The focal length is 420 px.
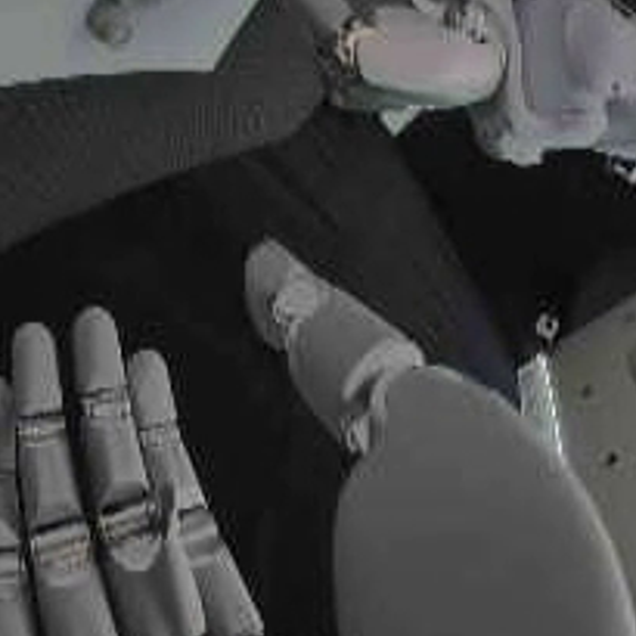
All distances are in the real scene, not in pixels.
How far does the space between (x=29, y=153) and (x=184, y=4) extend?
0.418 ft

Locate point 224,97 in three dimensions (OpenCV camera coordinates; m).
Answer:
(-0.095, -0.192, 0.428)

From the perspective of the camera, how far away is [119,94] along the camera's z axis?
268 mm

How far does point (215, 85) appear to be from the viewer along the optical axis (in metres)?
0.39

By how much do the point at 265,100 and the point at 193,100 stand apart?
17.8 cm

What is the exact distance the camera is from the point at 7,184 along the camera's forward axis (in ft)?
0.73

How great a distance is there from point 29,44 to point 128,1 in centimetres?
5.3

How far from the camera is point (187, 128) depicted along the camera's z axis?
411 mm

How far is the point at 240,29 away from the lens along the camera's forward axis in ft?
1.11

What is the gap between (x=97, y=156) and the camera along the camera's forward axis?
300 millimetres

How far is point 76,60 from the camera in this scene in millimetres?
203

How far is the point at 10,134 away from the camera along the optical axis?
0.648 feet

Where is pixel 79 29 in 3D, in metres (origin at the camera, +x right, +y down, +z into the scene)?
(-0.122, -0.130, 0.187)

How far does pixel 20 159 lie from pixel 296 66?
0.39m

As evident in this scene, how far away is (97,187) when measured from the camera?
1.096 feet

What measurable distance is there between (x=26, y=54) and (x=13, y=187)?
0.309 ft

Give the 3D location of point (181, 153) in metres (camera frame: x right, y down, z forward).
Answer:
(-0.147, -0.150, 0.442)
